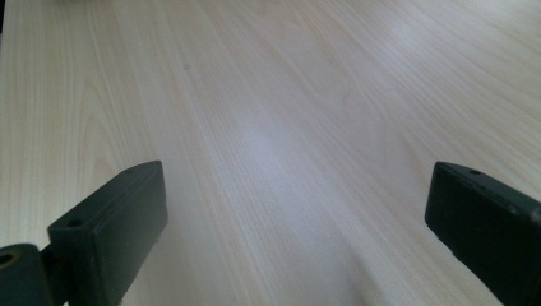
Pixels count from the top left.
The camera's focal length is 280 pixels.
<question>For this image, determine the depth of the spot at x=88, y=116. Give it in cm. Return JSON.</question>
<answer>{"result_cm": 20.7}</answer>
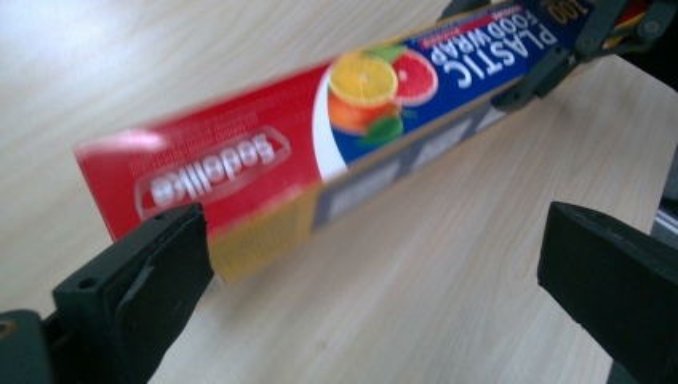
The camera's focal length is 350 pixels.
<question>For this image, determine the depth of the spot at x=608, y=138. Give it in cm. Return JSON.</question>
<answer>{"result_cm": 29.5}</answer>
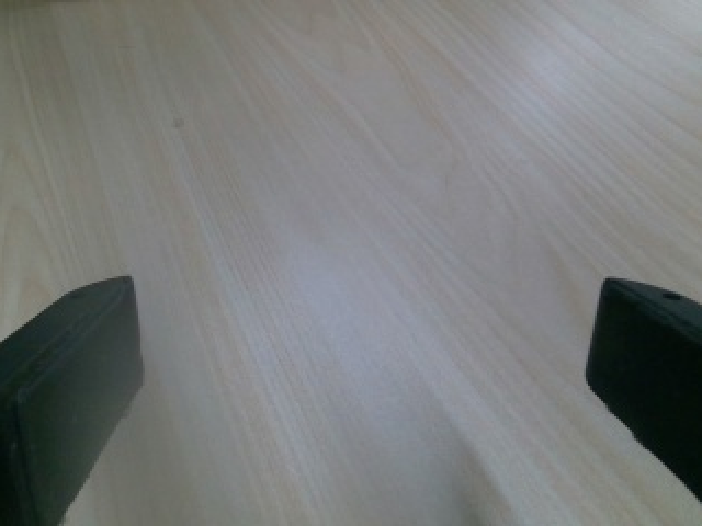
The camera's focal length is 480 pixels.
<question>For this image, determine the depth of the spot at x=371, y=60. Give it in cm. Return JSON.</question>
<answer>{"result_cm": 25.1}</answer>
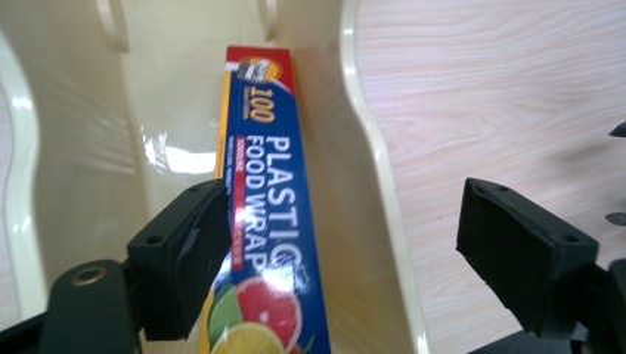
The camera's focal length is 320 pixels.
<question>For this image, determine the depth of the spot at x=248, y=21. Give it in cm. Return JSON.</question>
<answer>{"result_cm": 30.7}</answer>
